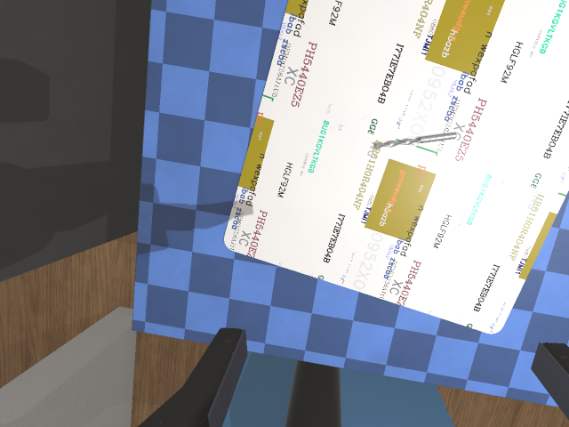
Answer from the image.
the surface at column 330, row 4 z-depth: 11.1 inches
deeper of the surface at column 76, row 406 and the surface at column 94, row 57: The surface at column 76, row 406
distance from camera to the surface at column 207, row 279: 14.0 inches
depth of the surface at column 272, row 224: 13.0 inches
